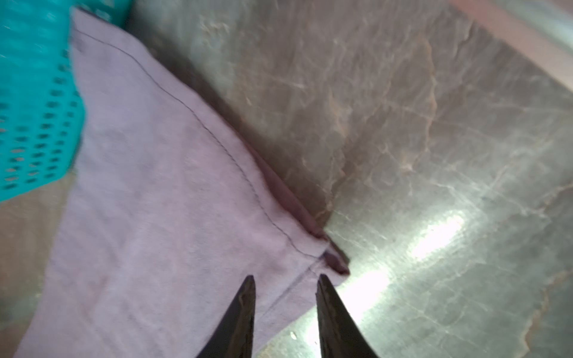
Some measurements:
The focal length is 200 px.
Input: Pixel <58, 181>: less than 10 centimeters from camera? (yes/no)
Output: No
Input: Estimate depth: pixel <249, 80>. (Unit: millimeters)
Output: 134 millimeters
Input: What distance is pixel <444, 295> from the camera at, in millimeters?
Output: 115 millimeters
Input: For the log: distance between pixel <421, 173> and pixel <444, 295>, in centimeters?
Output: 6.7 centimeters
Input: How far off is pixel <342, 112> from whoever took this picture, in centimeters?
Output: 11.8 centimeters
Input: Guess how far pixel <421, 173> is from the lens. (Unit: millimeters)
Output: 109 millimeters
